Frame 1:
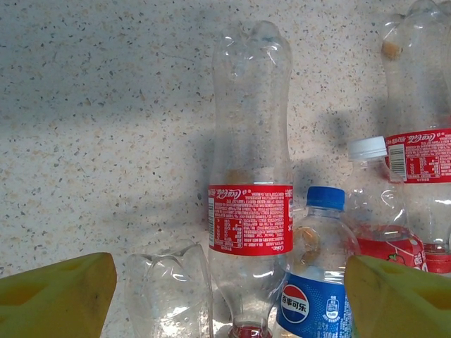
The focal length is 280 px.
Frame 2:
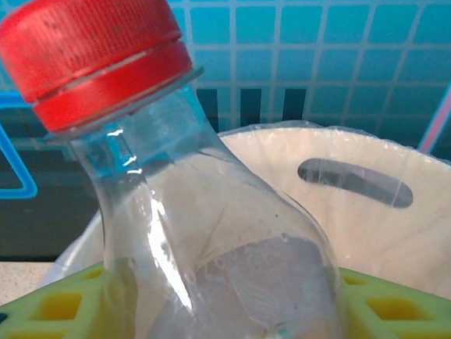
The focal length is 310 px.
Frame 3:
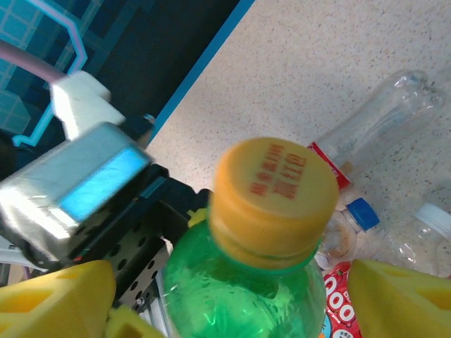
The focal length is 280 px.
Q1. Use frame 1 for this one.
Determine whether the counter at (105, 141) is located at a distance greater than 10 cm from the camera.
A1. Yep.

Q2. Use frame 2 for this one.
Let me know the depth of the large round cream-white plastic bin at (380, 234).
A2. 24.9 cm.

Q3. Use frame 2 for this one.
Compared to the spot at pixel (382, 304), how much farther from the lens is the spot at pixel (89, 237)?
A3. 10.0 cm.

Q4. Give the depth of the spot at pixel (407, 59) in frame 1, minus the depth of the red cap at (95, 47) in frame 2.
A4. 23.5 cm.

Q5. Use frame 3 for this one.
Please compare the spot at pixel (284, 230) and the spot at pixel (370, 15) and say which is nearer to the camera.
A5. The spot at pixel (284, 230).

